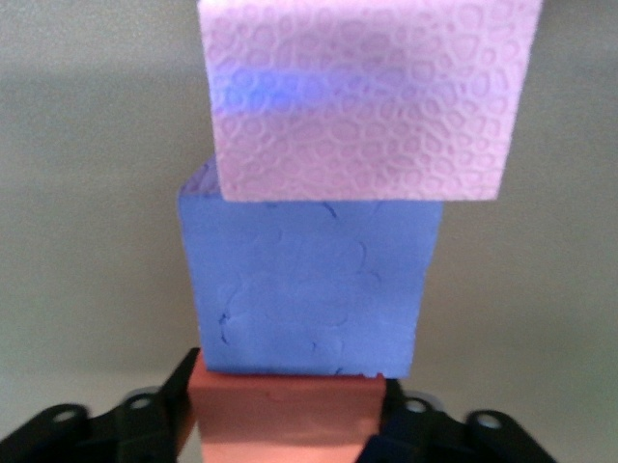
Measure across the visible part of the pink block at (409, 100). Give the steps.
Physical span ≈ 5.8 cm
Edges: (211, 100), (518, 100)
Span in the image = 518 - 211 = 307 px
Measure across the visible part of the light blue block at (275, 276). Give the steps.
Physical span ≈ 6.4 cm
Edges: (189, 261), (419, 303)
Span in the image = √((419 - 189)² + (303 - 261)²) = 234 px
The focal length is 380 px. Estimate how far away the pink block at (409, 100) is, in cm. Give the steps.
Depth = focal length · physical span / span in the image = 380 · 5.8 / 307 = 7.2 cm
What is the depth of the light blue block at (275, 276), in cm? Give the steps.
Depth = focal length · physical span / span in the image = 380 · 6.4 / 234 = 10.4 cm
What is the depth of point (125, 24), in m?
0.118
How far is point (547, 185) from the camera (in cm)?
14.0
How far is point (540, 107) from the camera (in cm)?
12.6
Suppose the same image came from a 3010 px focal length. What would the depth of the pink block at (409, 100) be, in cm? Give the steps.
Depth = focal length · physical span / span in the image = 3010 · 5.8 / 307 = 56.9 cm
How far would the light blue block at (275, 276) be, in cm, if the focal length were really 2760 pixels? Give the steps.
Depth = focal length · physical span / span in the image = 2760 · 6.4 / 234 = 75.5 cm
